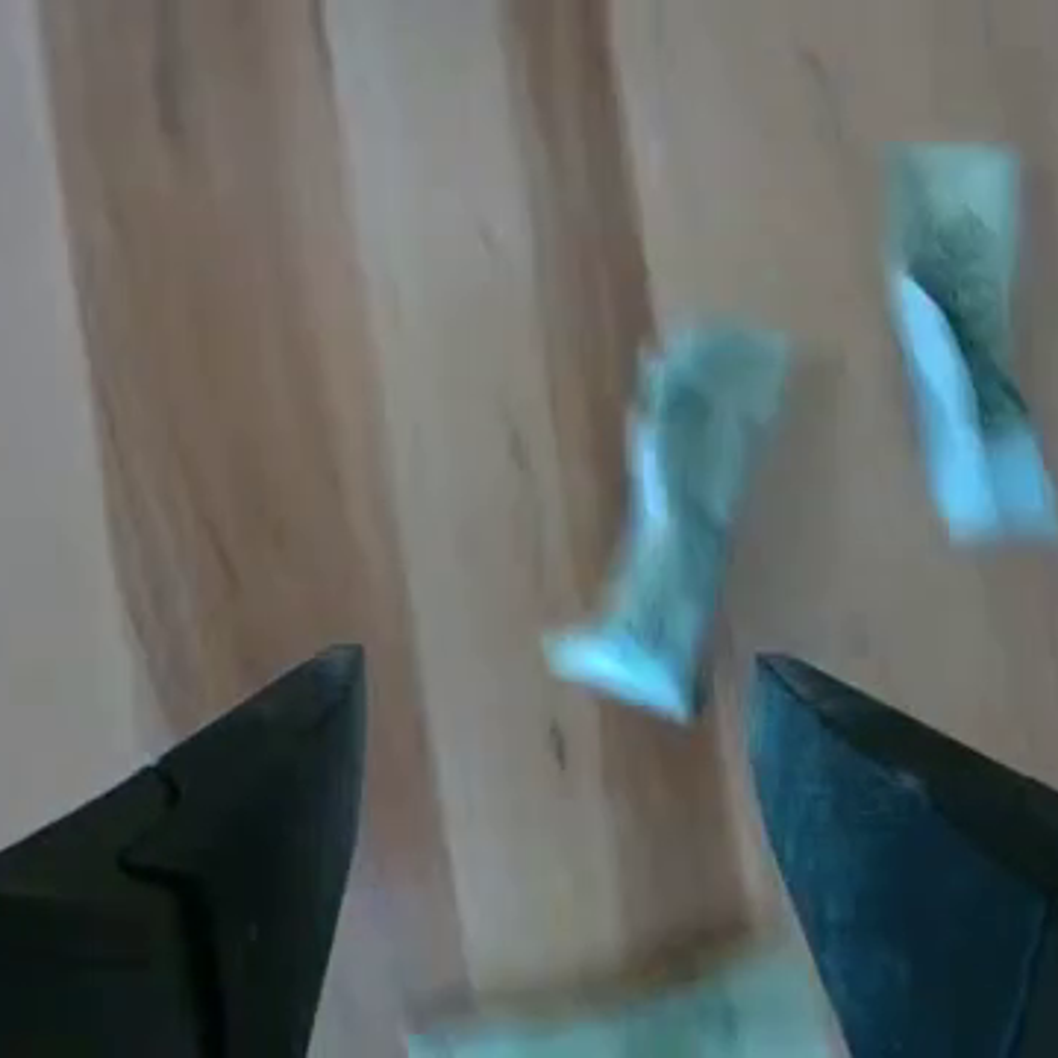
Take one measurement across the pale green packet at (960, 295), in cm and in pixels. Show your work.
Actual size ≈ 6.2 cm
Edge pixels: (942, 146), (990, 540)
Apparent size = √((990 - 942)² + (540 - 146)²) = 397 px
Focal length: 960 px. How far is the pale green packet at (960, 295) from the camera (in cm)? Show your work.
Distance = focal length · actual size / apparent size = 960 · 6.2 / 397 = 15.0 cm
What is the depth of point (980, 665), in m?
0.149
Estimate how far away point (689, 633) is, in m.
0.141
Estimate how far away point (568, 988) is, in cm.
14.6
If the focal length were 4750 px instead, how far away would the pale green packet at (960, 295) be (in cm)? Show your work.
Distance = focal length · actual size / apparent size = 4750 · 6.2 / 397 = 74.2 cm
